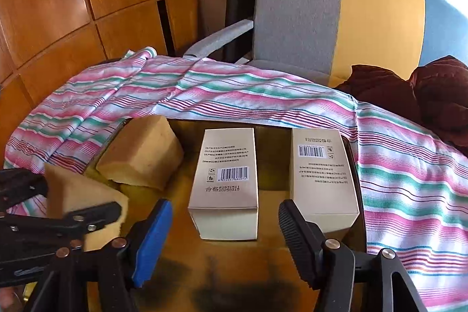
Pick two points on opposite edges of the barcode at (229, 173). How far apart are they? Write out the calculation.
True size ≈ 2.3 cm
Edge pixels: (218, 174), (248, 173)
Apparent size = √((248 − 218)² + (174 − 173)²) = 30 px
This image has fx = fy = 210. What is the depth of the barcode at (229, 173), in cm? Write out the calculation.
Depth = focal length × true size ÷ apparent size = 210 × 2.3 ÷ 30 = 16.1 cm
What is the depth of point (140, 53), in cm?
52.0
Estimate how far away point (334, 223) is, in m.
0.126
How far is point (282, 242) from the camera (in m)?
0.172
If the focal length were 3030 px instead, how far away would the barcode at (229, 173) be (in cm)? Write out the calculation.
Depth = focal length × true size ÷ apparent size = 3030 × 2.3 ÷ 30 = 232.3 cm
